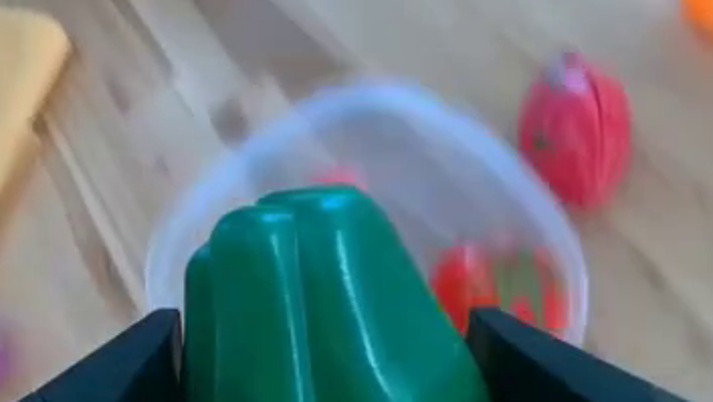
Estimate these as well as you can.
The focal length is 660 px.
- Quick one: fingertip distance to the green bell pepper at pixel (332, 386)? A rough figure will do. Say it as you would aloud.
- one inch
